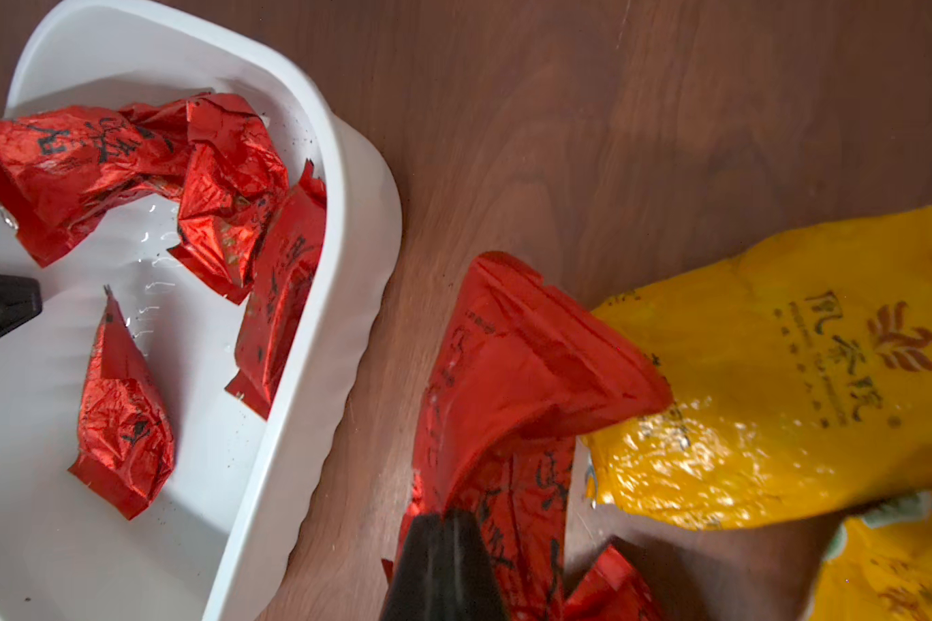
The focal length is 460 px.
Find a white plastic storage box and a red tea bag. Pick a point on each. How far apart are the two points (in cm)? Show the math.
White plastic storage box: pixel (120, 602), depth ≈ 21.3 cm
Red tea bag: pixel (124, 429), depth ≈ 22.9 cm
Gap in the image plane ≈ 7.1 cm
Depth gap = 22.9 - 21.3 = 1.6 cm
Straight-line distance = sqrt(gap in the image plane^2 + depth gap^2) = sqrt(7.1^2 + 1.6^2) = 7.3 cm
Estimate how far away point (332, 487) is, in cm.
20.7
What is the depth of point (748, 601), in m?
0.15
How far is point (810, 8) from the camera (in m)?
0.14
